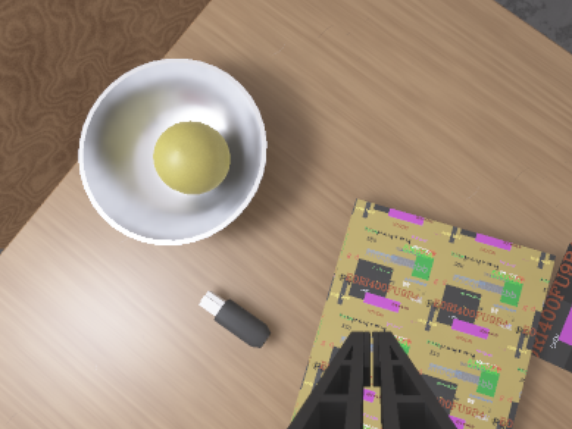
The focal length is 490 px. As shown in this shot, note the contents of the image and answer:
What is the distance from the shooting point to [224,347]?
0.36m

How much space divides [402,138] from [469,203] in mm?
69

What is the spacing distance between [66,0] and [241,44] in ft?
0.99

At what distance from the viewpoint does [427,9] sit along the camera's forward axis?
36.3 cm

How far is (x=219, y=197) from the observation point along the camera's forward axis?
1.209 ft

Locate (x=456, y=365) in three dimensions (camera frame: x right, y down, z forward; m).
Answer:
(0.116, 0.102, 0.320)

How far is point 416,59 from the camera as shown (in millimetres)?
361

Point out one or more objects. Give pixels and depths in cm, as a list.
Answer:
- bowl (133, 140): 37.7 cm
- ball (191, 157): 32.3 cm
- book (438, 318): 32.5 cm
- plug (236, 319): 34.8 cm

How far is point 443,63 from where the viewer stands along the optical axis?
357 millimetres

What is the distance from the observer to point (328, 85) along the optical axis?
1.213 feet

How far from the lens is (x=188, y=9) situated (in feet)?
2.47

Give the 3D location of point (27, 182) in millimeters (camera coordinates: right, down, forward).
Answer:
(-354, -44, 728)

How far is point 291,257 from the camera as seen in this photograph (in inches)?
14.19
